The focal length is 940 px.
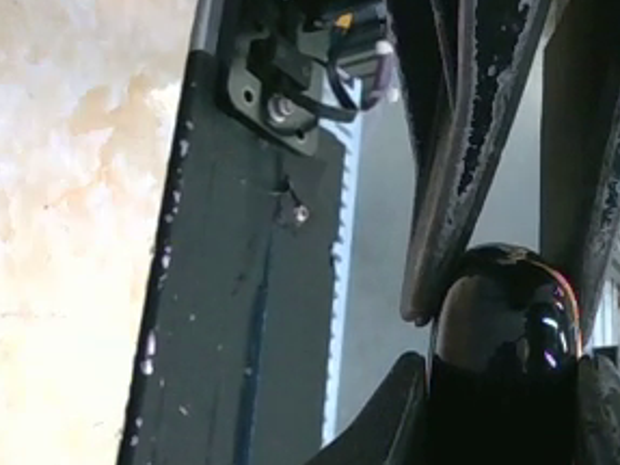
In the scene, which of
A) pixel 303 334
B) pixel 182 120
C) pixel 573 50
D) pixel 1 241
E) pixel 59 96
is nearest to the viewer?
pixel 573 50

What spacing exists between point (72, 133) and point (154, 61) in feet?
0.202

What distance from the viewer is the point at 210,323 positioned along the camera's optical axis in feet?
1.402

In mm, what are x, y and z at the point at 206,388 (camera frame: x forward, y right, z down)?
(419, -42, 67)

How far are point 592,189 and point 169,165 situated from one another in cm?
30.5

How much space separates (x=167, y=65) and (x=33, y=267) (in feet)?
0.391

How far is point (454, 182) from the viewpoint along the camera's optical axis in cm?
14.7

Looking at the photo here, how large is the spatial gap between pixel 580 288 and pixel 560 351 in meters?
0.019

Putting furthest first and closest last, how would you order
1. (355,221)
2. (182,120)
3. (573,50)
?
(355,221)
(182,120)
(573,50)

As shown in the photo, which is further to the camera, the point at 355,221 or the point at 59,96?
the point at 355,221

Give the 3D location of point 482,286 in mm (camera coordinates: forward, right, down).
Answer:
(140, 26, 8)

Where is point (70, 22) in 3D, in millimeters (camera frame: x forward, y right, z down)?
(394, -91, -82)

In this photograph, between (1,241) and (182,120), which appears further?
(182,120)

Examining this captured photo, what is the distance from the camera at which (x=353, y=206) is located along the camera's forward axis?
0.533 m

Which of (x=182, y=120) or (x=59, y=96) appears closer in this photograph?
(x=59, y=96)

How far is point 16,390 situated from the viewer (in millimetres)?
347

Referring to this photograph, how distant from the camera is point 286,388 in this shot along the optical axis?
18.08 inches

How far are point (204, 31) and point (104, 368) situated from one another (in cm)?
16.9

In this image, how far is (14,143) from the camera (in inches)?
14.36

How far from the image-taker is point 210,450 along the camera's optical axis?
1.360ft

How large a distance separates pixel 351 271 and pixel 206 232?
110 mm

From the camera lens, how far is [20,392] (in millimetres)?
349

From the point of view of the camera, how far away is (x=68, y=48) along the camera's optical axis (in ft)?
1.287
